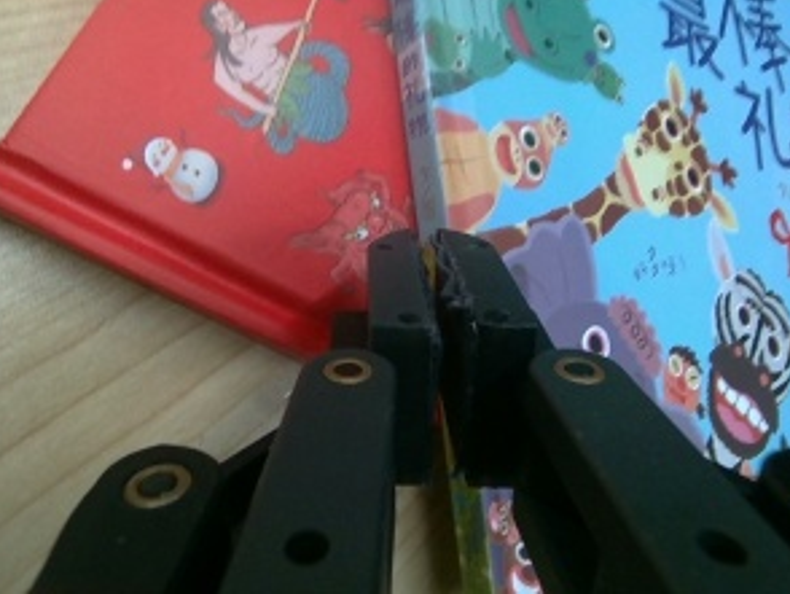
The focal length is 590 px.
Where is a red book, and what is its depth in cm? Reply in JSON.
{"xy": [200, 157], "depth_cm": 10.4}
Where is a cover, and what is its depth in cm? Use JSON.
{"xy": [662, 98], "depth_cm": 15.8}
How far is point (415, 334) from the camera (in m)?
0.074
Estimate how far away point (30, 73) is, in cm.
10.3
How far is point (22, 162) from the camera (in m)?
0.091
